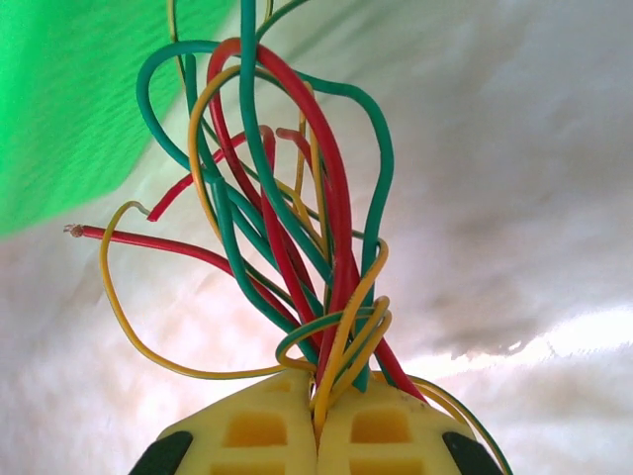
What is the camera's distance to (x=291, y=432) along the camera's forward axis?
0.064 metres

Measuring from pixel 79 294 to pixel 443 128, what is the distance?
10.85 inches

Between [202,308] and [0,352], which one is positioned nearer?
[202,308]

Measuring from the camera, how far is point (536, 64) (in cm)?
11.4

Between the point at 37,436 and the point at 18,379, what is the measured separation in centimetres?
6.9

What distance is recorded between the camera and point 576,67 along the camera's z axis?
0.110 m

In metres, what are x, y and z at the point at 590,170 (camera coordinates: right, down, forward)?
(0.081, -0.021, 0.114)

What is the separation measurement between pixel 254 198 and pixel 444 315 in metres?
0.093

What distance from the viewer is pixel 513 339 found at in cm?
13.8

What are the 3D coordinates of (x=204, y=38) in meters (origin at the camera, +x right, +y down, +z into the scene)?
(-0.046, -0.083, 0.157)

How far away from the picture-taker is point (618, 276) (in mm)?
117

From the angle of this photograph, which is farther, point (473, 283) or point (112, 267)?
point (112, 267)

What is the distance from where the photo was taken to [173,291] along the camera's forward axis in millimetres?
227

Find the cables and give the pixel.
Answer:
[297,218]

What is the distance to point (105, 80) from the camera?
12.7 cm

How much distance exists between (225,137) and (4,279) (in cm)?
35.4

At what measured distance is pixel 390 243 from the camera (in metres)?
0.152
